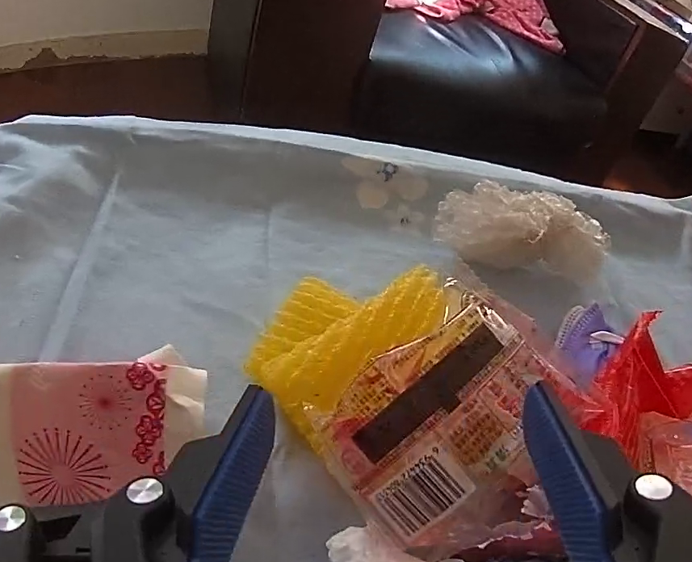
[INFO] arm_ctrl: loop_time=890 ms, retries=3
Query: What's the range from the camera to the point at (242, 40)? Roughly is fine. Don't use digits.
Result: Sixty-nine centimetres.
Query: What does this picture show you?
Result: It shows your gripper over a cloth-covered table strewn with used packaging and other light, crumpled items.
Query: Of the blue cloth @ (100, 236) and the pink tissue pack @ (76, 430), which has the smaller depth?
Result: The pink tissue pack.
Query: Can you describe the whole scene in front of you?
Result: A table covered with a pale blue cloth holds a scatter of wrappers and packaging, including a pink patterned packet, yellow netting and a clear printed wrapper with a barcode. Red plastic, something purple and a crumpled translucent piece lie towards the right. Behind the table is a dark seat with pink fabric on it.
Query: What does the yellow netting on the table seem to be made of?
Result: Soft plastic foam
Query: Using depth, how far is the blue cloth @ (100, 236) from the pink tissue pack @ (76, 430)? Roughly is fine. Don't use digits.
Result: Eleven centimetres.
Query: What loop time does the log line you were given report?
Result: 890 ms
